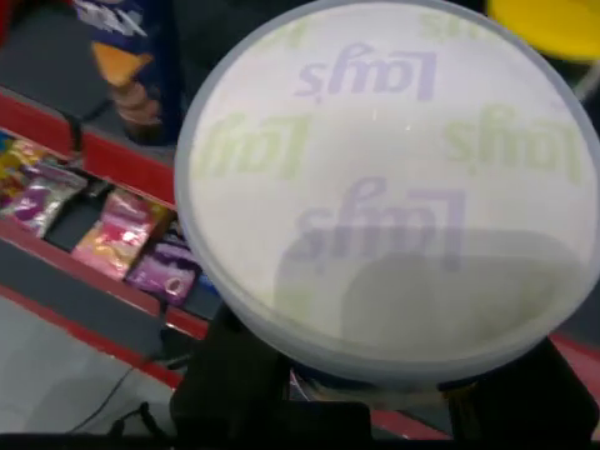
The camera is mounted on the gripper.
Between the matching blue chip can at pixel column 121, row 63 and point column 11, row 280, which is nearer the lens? The matching blue chip can at pixel column 121, row 63.
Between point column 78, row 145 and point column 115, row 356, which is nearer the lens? Point column 78, row 145.
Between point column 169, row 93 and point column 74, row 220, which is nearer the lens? Point column 169, row 93.
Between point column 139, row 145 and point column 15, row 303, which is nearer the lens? Point column 139, row 145.
